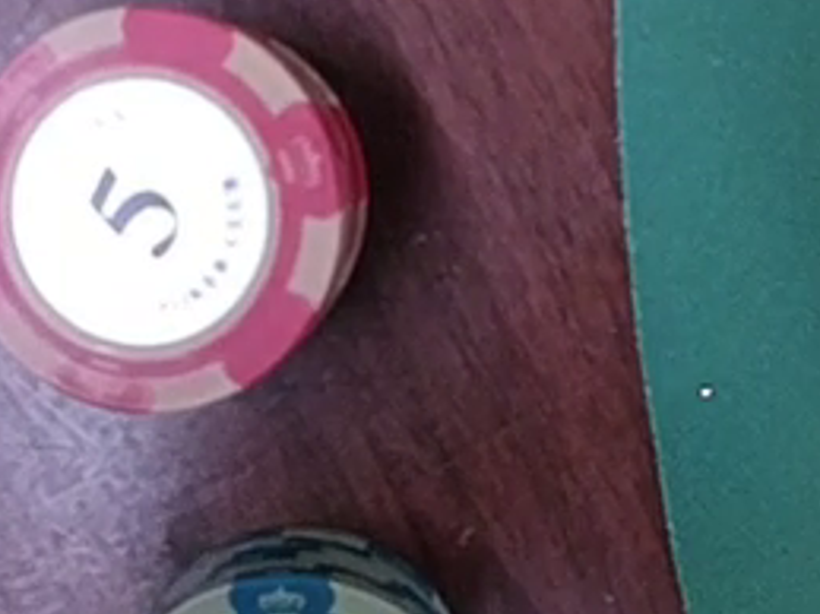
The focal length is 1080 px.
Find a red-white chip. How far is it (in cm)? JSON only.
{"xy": [156, 191], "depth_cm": 10.1}
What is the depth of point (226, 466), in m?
0.127
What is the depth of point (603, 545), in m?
0.127
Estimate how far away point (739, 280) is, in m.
0.121
